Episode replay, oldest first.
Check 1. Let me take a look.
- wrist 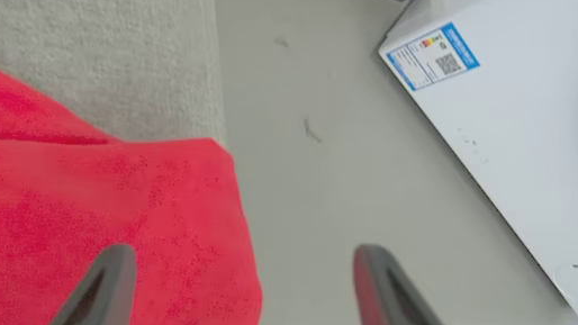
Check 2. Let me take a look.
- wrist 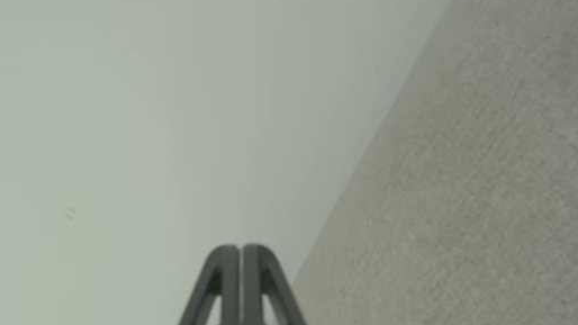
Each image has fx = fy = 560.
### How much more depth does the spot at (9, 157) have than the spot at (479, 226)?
0.385 m

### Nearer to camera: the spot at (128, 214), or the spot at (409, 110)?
The spot at (409, 110)

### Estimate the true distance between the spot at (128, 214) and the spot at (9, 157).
0.162 m

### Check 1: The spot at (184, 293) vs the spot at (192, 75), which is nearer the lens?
The spot at (184, 293)

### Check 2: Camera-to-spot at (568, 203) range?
0.224 m

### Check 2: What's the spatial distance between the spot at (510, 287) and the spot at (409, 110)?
0.186 m

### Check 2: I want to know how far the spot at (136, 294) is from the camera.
0.763 m

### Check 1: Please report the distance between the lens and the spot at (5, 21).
0.182 m

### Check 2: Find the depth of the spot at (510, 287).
0.235 m

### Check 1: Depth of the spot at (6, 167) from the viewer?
0.152 m

